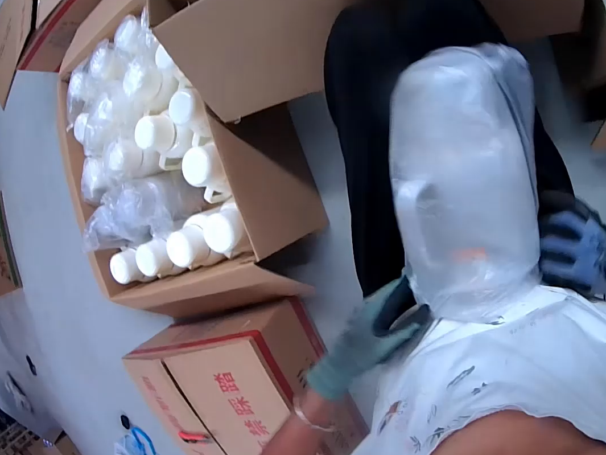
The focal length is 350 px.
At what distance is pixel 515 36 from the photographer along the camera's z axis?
0.380 meters

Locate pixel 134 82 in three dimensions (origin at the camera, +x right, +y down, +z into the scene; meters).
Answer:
(-0.397, -0.318, 0.681)

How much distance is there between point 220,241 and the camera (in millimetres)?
687

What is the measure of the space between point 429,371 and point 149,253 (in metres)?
0.692

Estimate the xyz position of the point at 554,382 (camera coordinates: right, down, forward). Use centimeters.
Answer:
(16.5, 11.1, 17.4)

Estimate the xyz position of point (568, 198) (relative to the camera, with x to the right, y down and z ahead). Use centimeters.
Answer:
(28.0, -2.7, 29.2)

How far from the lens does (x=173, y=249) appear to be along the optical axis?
2.414 feet

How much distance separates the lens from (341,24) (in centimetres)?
35.4

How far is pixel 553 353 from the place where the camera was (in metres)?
0.203

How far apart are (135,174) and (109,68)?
29.5cm

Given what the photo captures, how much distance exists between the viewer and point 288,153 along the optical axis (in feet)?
2.632

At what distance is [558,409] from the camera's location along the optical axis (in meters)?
0.148

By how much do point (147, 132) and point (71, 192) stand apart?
0.454 m

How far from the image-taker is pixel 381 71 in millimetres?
368

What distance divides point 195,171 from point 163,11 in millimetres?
310

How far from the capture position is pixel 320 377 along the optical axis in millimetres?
358

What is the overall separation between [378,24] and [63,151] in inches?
40.00
